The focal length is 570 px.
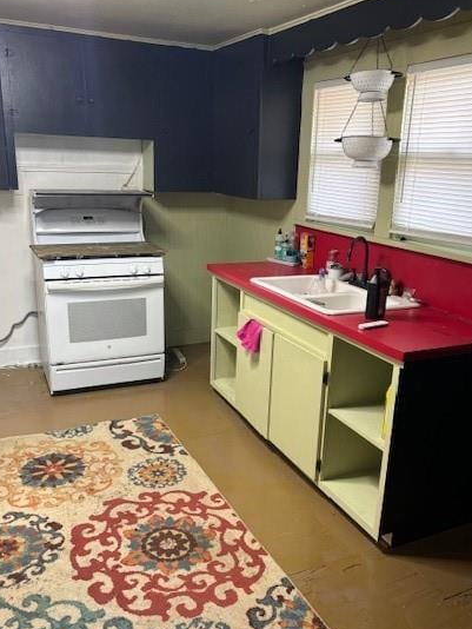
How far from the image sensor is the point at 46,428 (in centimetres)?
318

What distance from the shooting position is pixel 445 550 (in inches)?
89.1

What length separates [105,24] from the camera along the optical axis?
3484 mm

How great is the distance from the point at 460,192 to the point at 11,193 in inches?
113

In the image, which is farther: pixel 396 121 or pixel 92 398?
pixel 92 398

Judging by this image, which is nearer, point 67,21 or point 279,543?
point 279,543

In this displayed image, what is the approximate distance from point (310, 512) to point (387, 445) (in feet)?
1.90

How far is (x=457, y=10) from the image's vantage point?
2220 millimetres

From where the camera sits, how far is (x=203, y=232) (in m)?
4.54

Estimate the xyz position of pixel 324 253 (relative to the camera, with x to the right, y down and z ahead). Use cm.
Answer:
(54, -37, 347)

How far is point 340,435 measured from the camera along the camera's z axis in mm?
2602

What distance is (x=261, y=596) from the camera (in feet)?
6.48

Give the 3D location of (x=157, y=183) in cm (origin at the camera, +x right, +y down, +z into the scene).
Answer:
(-56, -93, 404)

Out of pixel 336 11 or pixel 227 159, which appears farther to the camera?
pixel 227 159

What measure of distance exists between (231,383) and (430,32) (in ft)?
7.39

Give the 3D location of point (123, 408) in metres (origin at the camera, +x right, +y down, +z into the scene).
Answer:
(-0.69, 0.57, 3.47)

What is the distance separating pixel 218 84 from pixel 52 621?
343 cm

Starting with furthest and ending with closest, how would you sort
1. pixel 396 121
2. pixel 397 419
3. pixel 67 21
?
pixel 67 21 > pixel 396 121 > pixel 397 419

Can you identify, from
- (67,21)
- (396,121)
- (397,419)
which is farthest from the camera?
(67,21)

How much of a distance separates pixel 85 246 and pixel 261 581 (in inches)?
97.5

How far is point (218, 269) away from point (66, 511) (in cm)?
166

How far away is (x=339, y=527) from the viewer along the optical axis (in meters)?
2.41

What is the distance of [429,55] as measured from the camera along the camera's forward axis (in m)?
2.59
